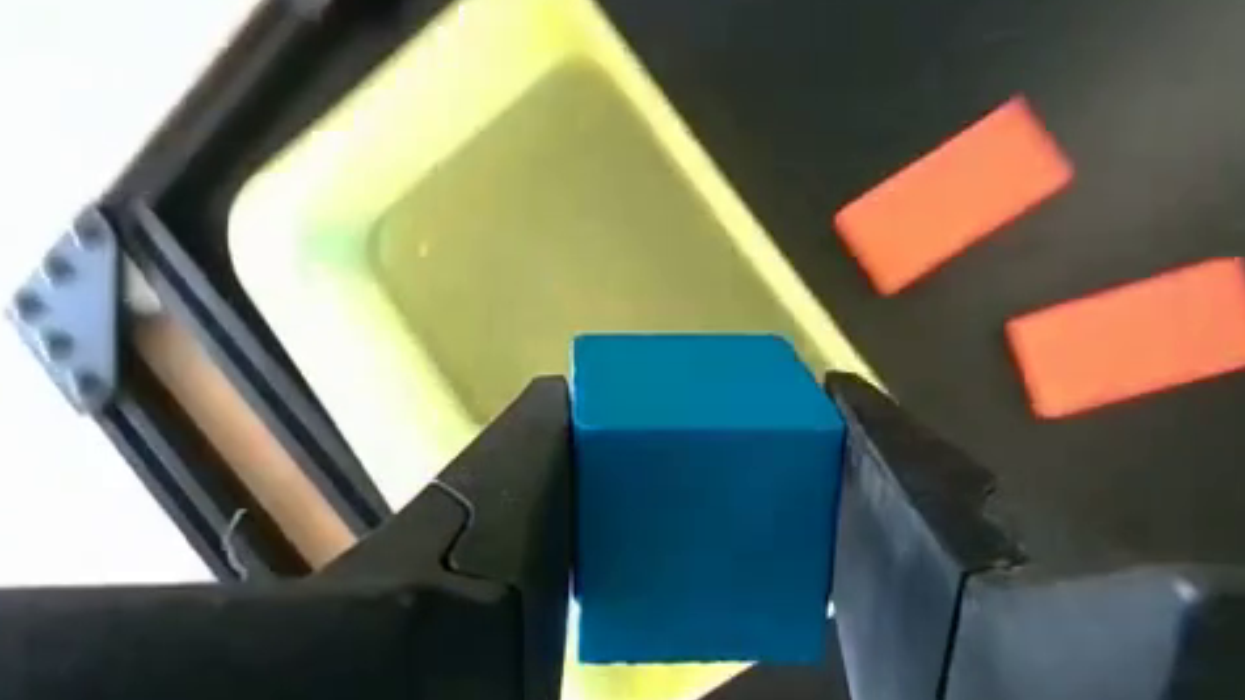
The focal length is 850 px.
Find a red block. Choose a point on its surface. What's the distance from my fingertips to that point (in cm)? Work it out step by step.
Where the fingertips would meet: pixel (689, 423), depth ≈ 11.0 cm
Red block: pixel (968, 187), depth ≈ 25.1 cm
Ahead = object depth - fingertip depth = 25.1 - 11.0 = 14.1 cm
Right of the fingertips ≈ 9.6 cm
Down from the fingertips ≈ -4.5 cm
Straight-line distance = √(ahead² + right² + down²) = √(14.1² + 9.6² + (-4.5)²) = 17.6 cm
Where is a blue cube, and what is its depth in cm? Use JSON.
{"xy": [706, 426], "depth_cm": 8.8}
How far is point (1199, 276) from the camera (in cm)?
24.4
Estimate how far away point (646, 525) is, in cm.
9.0
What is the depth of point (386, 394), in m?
0.254
